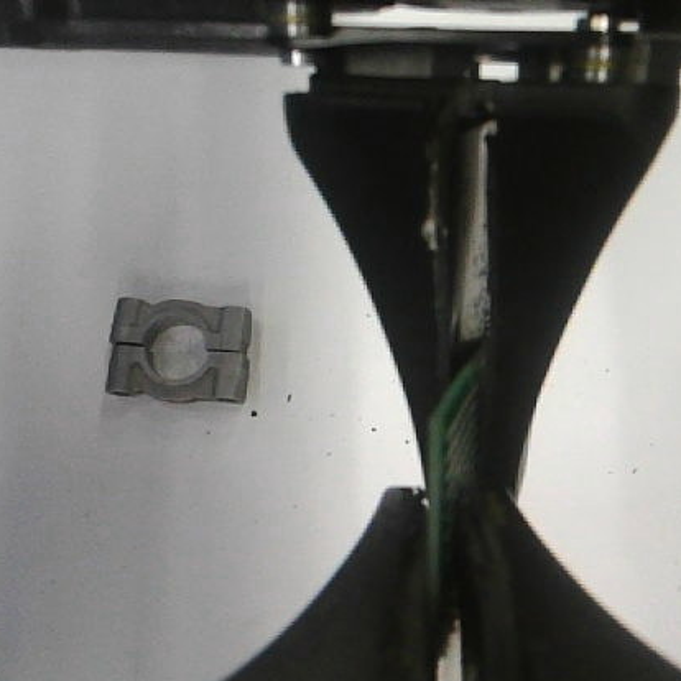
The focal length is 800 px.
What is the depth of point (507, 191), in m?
0.104
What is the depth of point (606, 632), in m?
0.078
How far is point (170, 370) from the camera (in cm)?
32.0
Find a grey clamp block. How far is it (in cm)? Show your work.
Location: (221, 379)
Edges: (113, 345), (247, 357)
Size in the image = √((247 − 113)² + (357 − 345)²) = 135 px
True size ≈ 5.2 cm
Distance from the camera = focal length × true size ÷ size in the image = 800 × 5.2 ÷ 135 = 30.8 cm
